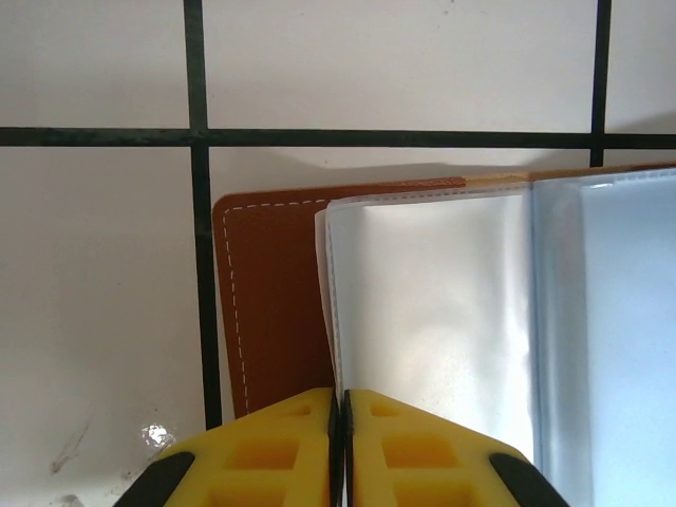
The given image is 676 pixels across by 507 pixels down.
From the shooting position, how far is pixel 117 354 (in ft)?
0.31

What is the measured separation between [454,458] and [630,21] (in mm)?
115

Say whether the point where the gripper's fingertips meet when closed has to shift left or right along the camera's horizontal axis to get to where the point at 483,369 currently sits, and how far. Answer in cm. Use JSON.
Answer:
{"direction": "right", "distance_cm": 3.5}

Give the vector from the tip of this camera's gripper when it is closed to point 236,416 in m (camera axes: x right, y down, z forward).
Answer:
(-0.025, 0.004, 0.006)

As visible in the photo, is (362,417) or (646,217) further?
(646,217)

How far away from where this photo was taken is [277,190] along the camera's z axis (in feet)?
0.32

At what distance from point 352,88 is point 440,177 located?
0.03 m

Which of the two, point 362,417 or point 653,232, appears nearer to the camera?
point 362,417

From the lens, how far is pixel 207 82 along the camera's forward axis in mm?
92

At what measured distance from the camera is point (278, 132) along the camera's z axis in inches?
3.76

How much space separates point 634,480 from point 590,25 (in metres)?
0.12

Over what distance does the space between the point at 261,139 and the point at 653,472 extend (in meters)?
0.13

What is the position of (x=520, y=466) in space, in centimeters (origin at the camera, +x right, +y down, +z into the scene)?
(2.7, 3.1, 6.1)

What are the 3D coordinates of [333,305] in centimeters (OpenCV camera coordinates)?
(-0.1, 1.1, 9.6)

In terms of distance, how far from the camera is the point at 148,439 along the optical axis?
0.10 metres

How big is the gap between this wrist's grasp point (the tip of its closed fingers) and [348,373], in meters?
0.008

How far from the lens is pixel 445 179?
0.10 meters

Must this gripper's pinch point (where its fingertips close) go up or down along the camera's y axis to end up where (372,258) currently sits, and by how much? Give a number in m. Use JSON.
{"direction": "up", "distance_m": 0.034}

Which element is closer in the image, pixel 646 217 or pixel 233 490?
pixel 233 490

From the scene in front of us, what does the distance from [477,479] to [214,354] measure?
6.4cm

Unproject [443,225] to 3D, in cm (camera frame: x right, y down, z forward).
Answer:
(2.5, -0.7, 9.7)

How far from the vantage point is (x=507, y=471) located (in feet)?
0.19

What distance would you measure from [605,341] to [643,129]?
0.06 metres

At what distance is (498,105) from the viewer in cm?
10.3

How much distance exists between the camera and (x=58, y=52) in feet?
0.29
